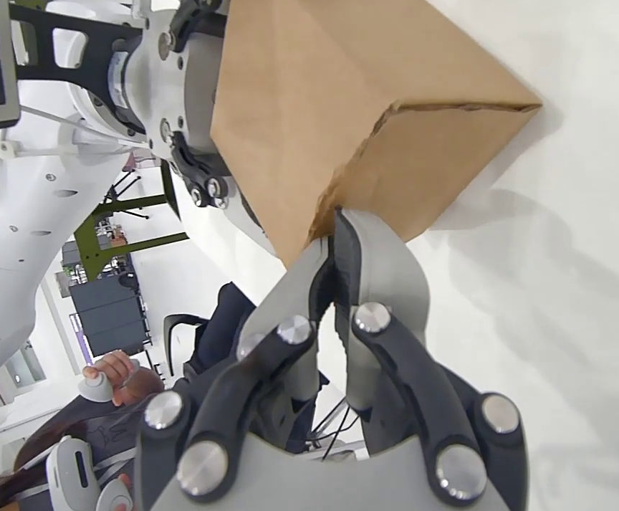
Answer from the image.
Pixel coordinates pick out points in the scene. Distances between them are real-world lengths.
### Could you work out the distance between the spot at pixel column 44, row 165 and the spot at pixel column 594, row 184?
about 33.0 cm

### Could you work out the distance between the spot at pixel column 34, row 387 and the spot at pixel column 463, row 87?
about 628.1 cm

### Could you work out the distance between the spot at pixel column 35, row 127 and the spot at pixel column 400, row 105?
about 26.5 cm

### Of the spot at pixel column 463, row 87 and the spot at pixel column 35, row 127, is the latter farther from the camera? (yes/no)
yes

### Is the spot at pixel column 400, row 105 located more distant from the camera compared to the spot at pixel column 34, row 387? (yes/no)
no

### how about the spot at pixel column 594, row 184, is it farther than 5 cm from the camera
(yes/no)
yes

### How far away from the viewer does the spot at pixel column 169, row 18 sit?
about 15.3 cm

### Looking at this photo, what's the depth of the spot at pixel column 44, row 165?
about 25.3 cm

